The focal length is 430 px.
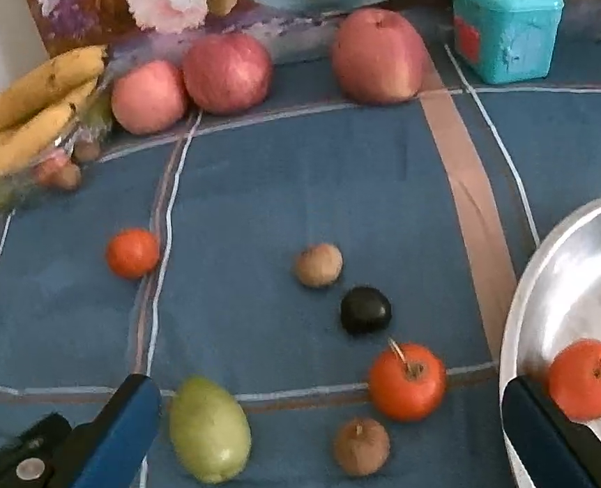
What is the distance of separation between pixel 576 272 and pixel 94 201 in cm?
34.9

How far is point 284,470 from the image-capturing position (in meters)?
0.184

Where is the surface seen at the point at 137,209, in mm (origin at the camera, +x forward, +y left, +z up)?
(306, 124, 26)

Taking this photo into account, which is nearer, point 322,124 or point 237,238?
point 237,238

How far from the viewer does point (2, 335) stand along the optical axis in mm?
269

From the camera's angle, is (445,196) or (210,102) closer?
(445,196)

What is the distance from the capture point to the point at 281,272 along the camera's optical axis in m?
0.247

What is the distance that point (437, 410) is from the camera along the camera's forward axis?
0.185 m

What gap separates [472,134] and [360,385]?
7.42 inches

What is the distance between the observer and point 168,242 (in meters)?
0.279

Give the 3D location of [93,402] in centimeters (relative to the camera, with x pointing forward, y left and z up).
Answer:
(22.3, 12.5, -9.3)

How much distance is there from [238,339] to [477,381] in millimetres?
127

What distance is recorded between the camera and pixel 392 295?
0.224m

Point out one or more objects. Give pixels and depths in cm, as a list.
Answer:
- orange (585, 380): 14.8 cm
- lone tangerine (132, 254): 25.3 cm

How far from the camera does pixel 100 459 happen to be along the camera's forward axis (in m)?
0.071

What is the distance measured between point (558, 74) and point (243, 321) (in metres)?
0.331

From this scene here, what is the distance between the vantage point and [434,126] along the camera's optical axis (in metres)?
0.289

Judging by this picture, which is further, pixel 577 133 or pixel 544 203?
pixel 577 133
